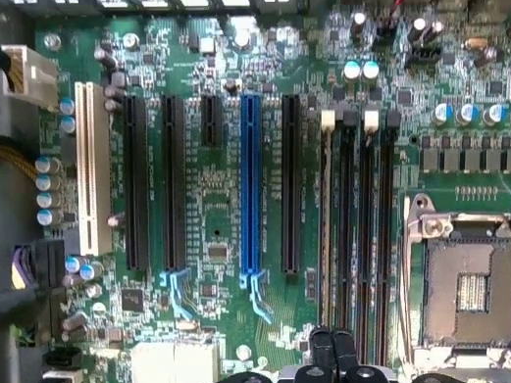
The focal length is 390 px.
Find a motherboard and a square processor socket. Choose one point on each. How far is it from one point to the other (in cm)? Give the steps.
Motherboard: at (260, 179), depth ≈ 19.9 cm
Square processor socket: at (471, 295), depth ≈ 20.1 cm
Offset in the image plane ≈ 12.5 cm
Depth offset = 20.1 − 19.9 = 0.2 cm
Total distance = √(offset in the image plane² + depth offset²) = √(12.5² + 0.2²) = 12.5 cm
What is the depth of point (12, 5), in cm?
18.8
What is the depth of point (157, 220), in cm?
20.5
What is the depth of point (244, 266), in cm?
19.8
